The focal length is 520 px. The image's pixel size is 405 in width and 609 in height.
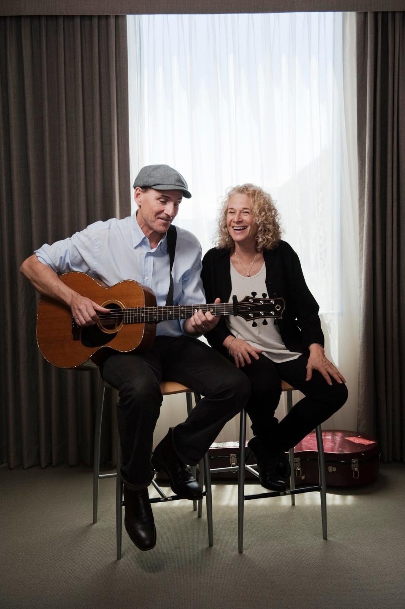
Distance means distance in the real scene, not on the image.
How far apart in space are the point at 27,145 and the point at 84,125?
347 mm

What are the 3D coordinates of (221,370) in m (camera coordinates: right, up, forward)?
(0.07, -0.26, 2.05)

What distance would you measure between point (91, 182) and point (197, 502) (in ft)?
6.01

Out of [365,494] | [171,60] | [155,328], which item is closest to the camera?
[155,328]

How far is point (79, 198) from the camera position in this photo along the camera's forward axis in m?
3.00

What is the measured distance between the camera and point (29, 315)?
10.0 ft

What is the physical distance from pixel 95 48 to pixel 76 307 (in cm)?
172

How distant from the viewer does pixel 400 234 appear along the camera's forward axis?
3.07 meters

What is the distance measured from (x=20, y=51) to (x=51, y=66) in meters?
0.20

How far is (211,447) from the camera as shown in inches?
109

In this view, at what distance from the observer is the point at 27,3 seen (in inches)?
116

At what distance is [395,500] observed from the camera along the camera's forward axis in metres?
2.50

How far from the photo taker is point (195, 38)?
309 cm

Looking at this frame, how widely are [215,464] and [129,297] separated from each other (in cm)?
116

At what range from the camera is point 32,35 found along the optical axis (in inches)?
118

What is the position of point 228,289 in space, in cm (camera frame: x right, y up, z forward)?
(12, 7, 232)

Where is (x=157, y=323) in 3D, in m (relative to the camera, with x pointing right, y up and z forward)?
(-0.19, -0.08, 2.15)

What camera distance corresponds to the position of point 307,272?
3.18 m

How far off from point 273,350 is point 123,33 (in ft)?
6.60

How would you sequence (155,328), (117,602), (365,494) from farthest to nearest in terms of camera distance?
(365,494), (155,328), (117,602)

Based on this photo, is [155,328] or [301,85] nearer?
[155,328]

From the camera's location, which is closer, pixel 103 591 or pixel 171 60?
pixel 103 591

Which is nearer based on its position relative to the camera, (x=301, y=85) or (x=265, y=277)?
(x=265, y=277)
